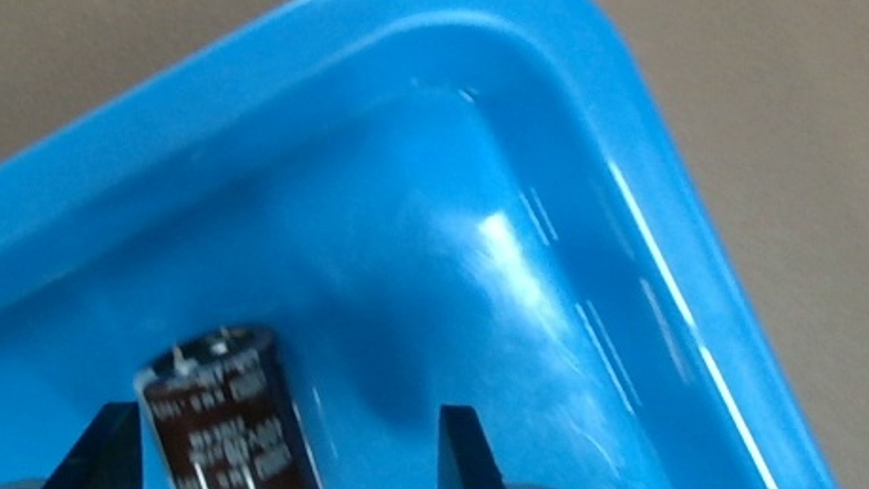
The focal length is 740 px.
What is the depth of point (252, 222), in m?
0.16
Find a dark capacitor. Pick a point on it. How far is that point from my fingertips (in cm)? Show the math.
Where the fingertips would meet: pixel (287, 464), depth ≈ 16.4 cm
Dark capacitor: pixel (237, 461), depth ≈ 13.7 cm
Forward = object depth − fingertip depth = 13.7 − 16.4 = -2.7 cm
Right of the fingertips ≈ -0.8 cm
Down from the fingertips ≈ -1.1 cm
Distance = √(forward² + right² + down²) = √((-2.7)² + (-0.8)² + (-1.1)²) = 3.0 cm
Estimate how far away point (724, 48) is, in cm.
15.5
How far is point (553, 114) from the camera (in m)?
0.13
